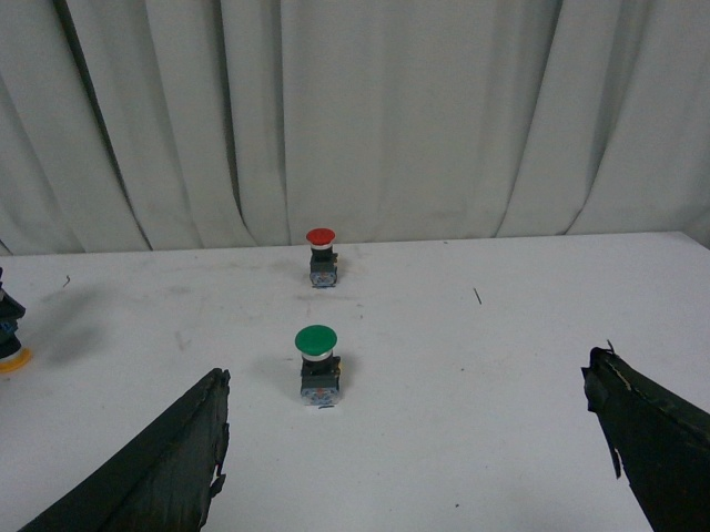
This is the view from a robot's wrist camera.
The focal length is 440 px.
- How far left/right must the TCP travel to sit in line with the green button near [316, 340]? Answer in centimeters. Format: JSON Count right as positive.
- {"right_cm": -4.4}
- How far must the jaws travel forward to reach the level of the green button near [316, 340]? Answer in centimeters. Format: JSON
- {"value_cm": 23.5}
